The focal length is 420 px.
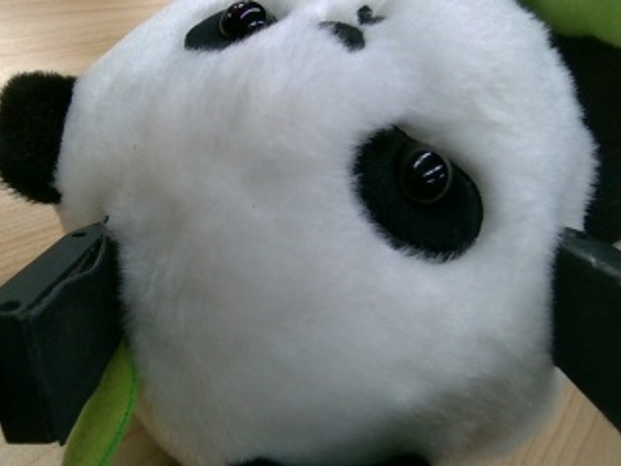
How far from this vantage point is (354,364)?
0.219 ft

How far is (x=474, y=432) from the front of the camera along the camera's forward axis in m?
0.07

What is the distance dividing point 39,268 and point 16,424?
0.078 ft

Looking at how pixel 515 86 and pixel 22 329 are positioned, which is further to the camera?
pixel 515 86

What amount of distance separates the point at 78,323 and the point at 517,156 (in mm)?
79

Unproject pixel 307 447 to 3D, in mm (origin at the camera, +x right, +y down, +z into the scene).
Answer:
(-1, 35, 70)

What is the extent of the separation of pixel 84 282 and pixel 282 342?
0.115ft

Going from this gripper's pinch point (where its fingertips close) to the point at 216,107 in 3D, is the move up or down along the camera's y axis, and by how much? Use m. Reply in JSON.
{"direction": "up", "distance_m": 0.025}

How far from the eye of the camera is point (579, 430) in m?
0.16

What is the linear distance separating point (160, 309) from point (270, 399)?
2.7 centimetres

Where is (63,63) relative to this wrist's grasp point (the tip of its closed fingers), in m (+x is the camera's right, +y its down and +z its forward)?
(-0.128, -0.090, 0.095)

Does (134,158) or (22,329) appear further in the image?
(134,158)

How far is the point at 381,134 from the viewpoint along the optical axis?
0.236 ft

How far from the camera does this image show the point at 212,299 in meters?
0.07

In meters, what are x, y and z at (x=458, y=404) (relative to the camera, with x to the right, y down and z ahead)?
(0.024, 0.028, 0.071)

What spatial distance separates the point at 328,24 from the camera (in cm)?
7.3

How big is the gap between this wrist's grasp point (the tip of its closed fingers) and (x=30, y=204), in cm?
11.1

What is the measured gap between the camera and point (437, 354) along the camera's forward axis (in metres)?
0.07

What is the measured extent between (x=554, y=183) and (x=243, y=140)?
2.18 inches

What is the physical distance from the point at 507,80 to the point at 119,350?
0.291 ft

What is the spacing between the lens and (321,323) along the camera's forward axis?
6.7cm

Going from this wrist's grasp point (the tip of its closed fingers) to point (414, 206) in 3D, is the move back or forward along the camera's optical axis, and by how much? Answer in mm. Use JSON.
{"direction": "back", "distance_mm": 39}

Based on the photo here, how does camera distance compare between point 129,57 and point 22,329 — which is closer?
point 22,329

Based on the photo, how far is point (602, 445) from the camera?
6.15 inches

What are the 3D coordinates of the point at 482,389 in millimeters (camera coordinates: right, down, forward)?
(28, 26, 72)
